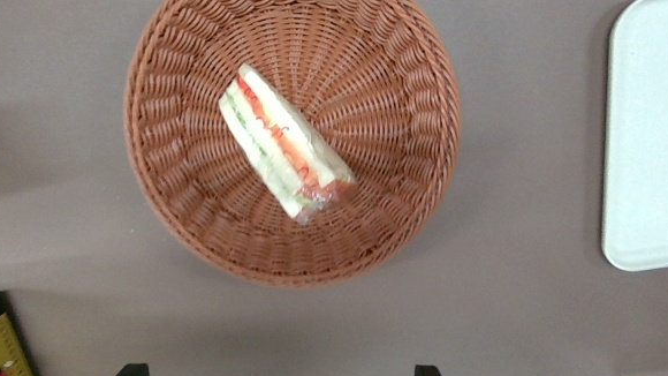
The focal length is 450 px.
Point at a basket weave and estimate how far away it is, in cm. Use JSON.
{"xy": [342, 42], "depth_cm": 39.9}
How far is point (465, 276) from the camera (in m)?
0.486
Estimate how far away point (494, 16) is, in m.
0.399
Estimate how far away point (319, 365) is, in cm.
53.2
